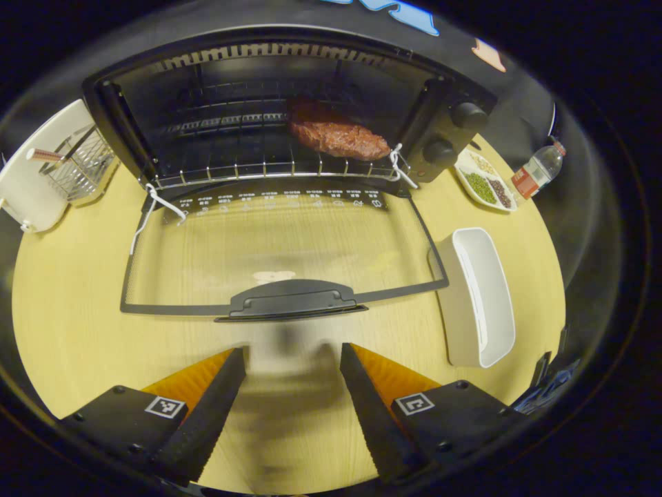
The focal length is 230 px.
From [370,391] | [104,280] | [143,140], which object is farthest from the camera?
[104,280]

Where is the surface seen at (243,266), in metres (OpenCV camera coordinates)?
(-0.074, 0.018, 0.176)

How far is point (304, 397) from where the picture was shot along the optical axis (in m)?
0.14

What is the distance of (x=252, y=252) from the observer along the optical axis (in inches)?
7.22

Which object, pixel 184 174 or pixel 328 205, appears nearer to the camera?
pixel 184 174

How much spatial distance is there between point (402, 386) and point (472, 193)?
1.039 feet

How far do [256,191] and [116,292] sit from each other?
0.19 m

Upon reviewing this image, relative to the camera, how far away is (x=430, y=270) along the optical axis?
0.696 ft

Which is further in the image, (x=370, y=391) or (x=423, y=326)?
(x=423, y=326)

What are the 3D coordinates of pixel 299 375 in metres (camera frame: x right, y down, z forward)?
(-0.020, 0.117, 0.150)

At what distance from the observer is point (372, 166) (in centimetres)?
19.1

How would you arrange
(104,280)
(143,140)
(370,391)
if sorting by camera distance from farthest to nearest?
(104,280) > (143,140) > (370,391)

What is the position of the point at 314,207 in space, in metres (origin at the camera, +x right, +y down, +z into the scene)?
(-0.015, -0.046, 0.216)

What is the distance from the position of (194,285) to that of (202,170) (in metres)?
0.12

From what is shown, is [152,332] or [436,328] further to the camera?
[436,328]

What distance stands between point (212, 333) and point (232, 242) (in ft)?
0.31

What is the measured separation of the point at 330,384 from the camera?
0.15m

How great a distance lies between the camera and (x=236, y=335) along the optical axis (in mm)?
154

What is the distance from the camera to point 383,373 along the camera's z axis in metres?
0.10

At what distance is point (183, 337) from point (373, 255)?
19.3cm

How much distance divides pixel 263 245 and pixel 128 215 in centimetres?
17.9

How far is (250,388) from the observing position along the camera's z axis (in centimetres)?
13.6

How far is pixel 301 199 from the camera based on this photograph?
0.709 feet
